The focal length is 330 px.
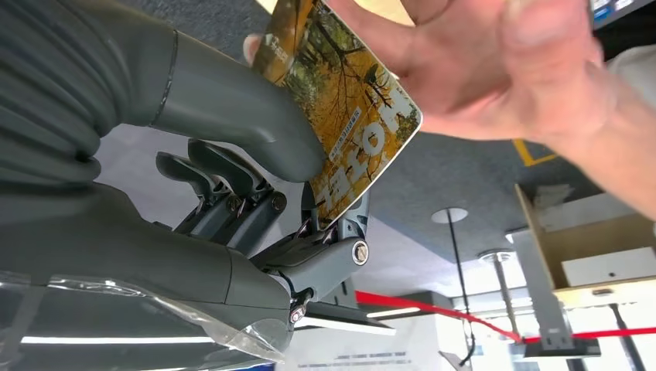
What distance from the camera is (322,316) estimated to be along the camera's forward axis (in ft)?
2.95

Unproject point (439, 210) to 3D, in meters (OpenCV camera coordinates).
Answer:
(0.920, 0.171, 2.719)

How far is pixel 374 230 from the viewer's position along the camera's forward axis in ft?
9.95

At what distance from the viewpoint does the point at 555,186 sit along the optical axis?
7.955 ft

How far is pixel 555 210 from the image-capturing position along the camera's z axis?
8.569ft

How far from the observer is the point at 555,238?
2547 mm

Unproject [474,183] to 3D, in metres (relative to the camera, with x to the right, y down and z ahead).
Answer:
(1.064, -0.045, 2.398)

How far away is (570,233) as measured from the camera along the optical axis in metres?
2.50

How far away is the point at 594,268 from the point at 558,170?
0.71 m

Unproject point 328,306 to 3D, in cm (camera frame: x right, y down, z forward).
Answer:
(0.4, 33.0, 94.1)

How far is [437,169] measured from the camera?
2258 mm

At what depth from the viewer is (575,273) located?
189.7cm

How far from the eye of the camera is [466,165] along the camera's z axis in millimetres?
2228
